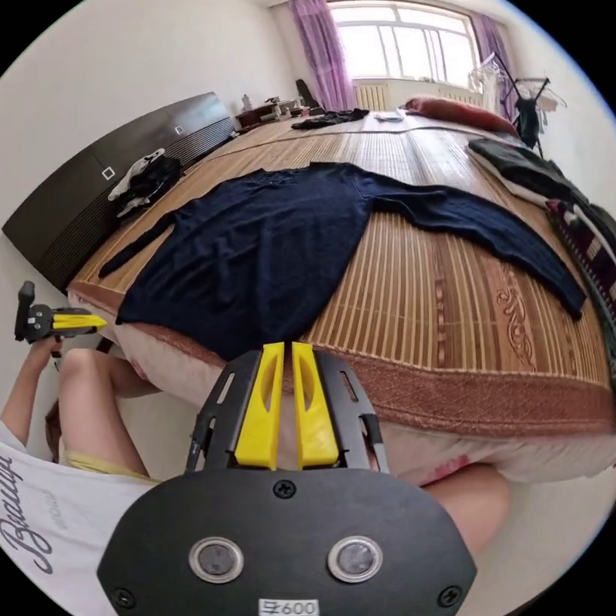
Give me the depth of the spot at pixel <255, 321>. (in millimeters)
312
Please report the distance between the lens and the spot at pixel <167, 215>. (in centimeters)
65.5
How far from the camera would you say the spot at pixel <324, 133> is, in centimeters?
91.3
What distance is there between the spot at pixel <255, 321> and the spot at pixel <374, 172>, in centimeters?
57.0
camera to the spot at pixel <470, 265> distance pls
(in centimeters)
27.7
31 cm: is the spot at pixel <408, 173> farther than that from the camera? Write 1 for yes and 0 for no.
1
